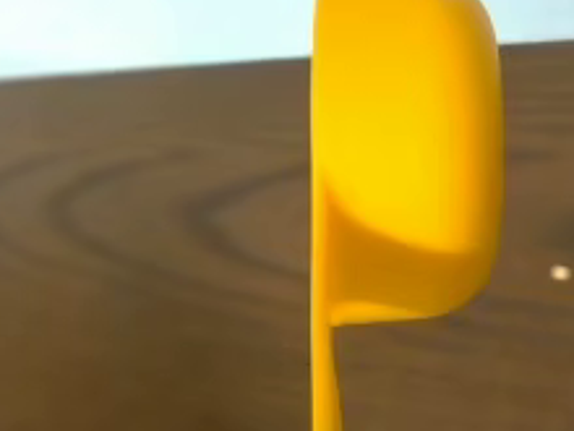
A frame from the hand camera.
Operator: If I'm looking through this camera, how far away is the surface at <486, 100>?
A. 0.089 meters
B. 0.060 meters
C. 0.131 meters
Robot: C. 0.131 meters
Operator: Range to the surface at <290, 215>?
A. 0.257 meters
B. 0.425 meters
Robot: B. 0.425 meters
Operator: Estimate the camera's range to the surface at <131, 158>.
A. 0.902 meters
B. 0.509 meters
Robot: B. 0.509 meters
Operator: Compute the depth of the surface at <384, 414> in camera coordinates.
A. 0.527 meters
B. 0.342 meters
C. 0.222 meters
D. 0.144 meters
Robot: B. 0.342 meters
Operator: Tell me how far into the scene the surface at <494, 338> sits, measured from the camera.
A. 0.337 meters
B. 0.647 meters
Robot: A. 0.337 meters
